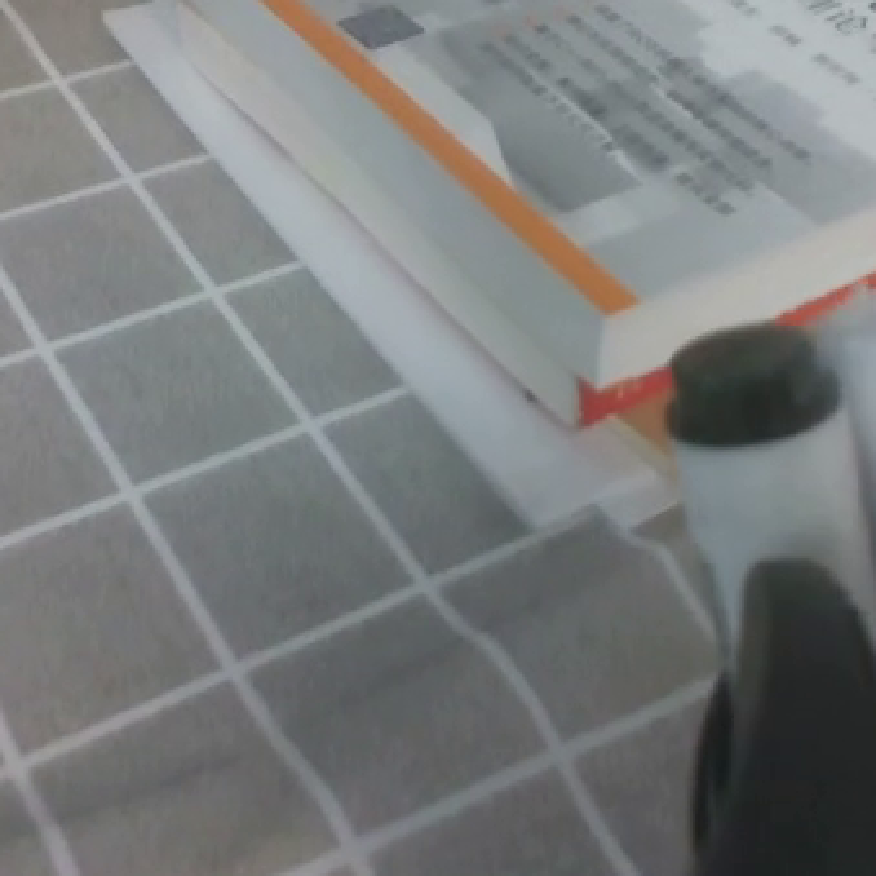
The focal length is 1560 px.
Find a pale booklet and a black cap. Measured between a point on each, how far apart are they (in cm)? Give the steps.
Pale booklet: pixel (652, 68), depth ~ 34.5 cm
Black cap: pixel (750, 386), depth ~ 13.2 cm
Difference across the image ~ 7.2 cm
Depth difference = 34.5 - 13.2 = 21.3 cm
Straight-line distance = sqrt(difference across the image**2 + depth difference**2) = sqrt(7.2**2 + 21.3**2) = 22.5 cm
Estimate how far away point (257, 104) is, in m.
0.389
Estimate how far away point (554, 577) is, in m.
0.294
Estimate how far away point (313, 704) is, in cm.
27.3
